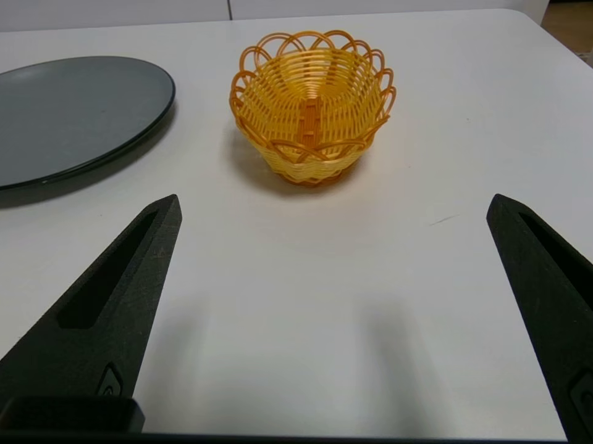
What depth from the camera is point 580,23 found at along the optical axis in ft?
7.483

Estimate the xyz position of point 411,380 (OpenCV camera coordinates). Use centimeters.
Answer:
(5.7, 7.9, 19.8)

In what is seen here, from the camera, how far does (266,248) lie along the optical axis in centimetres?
26.4

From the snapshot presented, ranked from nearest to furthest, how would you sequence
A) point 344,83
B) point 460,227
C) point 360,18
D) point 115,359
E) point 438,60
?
point 115,359 → point 460,227 → point 344,83 → point 438,60 → point 360,18

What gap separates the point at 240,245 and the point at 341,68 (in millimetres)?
174

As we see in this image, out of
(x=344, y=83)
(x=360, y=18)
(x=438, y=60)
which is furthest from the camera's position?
(x=360, y=18)

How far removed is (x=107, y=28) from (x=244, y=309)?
22.16 inches

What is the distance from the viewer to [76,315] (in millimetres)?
89

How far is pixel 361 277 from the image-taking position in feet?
0.799

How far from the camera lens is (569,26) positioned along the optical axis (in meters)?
2.275

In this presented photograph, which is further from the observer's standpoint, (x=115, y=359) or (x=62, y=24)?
(x=62, y=24)

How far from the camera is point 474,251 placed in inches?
9.96

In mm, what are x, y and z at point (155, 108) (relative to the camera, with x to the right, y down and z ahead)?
(-130, -105, 373)

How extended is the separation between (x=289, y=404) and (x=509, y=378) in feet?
0.359

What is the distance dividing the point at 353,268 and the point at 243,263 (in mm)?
69

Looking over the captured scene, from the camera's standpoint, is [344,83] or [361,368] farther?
[344,83]

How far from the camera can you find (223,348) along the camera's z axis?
215 mm

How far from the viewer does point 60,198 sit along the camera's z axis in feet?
1.023

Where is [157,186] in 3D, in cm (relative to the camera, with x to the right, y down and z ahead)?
(-10.9, -2.8, 31.7)

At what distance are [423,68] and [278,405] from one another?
0.394 m

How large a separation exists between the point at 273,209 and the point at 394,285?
103 mm

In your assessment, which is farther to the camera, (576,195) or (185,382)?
(576,195)

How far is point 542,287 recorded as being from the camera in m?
0.101
